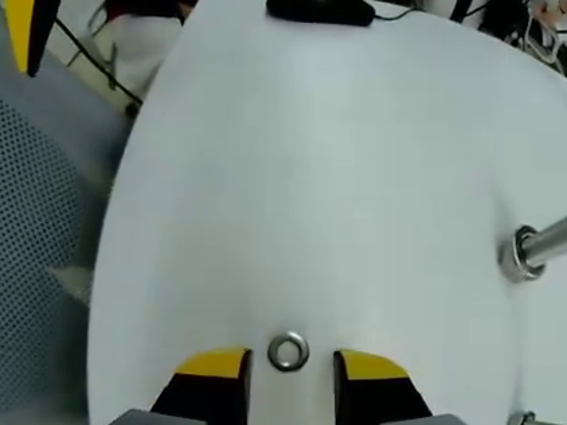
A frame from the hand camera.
(1) Which lies at a shorter distance from the camera: pixel (128, 291) or pixel (227, 58)?
(A) pixel (227, 58)
(B) pixel (128, 291)
Solution: B
(2) Checking: how far is pixel (520, 158) from my camera right now?
(A) 177 millimeters
(B) 277 millimeters
Solution: A
(3) Work out which of pixel (340, 45) and pixel (202, 131) is closer to the camera.
(A) pixel (340, 45)
(B) pixel (202, 131)
Solution: B
(4) does pixel (200, 26) sit closer to the lens than pixel (258, 292) does
(A) Yes
(B) No
Solution: B
